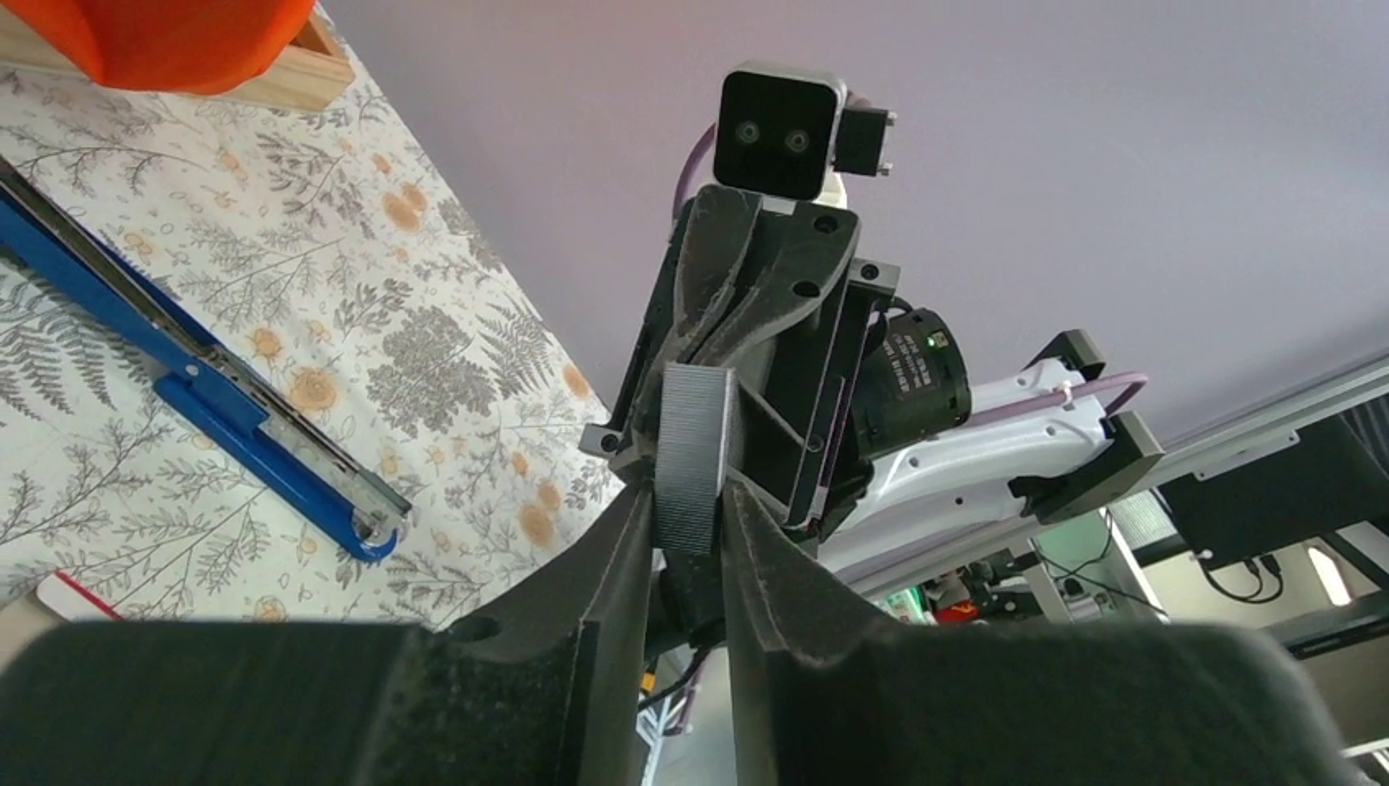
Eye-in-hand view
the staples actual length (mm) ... 36
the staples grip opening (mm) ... 14
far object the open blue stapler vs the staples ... open blue stapler
